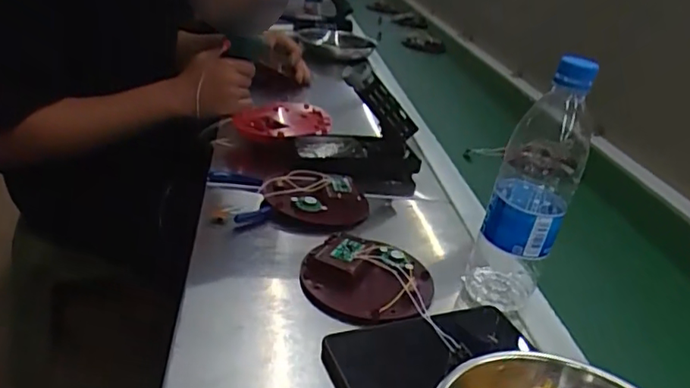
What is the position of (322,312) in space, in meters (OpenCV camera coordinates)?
(-0.019, 0.102, 0.484)

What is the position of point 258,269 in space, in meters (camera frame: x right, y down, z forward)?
(-0.082, 0.072, 0.536)

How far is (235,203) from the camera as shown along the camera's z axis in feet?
2.220

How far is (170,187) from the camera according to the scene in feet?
2.755

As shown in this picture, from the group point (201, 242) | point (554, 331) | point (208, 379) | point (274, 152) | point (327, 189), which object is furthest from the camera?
point (274, 152)

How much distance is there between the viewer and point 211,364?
414 mm

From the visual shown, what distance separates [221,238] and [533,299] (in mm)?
312

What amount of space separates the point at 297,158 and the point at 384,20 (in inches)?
45.58

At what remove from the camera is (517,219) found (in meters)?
0.470

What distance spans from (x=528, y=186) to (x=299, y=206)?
243mm

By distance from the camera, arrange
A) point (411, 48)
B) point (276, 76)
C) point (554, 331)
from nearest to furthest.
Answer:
point (554, 331)
point (276, 76)
point (411, 48)

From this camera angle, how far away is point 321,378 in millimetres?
417

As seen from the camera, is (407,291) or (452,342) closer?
(452,342)

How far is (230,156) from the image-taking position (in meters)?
0.797

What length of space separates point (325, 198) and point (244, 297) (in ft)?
0.557

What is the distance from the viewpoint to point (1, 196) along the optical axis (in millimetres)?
2463

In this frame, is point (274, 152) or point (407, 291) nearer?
point (407, 291)

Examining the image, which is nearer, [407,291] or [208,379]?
[208,379]

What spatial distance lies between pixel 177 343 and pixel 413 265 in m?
0.229

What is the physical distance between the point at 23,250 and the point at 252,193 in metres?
0.623

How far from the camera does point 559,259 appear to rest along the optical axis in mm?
695

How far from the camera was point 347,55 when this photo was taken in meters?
1.280

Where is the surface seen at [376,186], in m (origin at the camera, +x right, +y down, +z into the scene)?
(0.039, -0.009, 0.699)
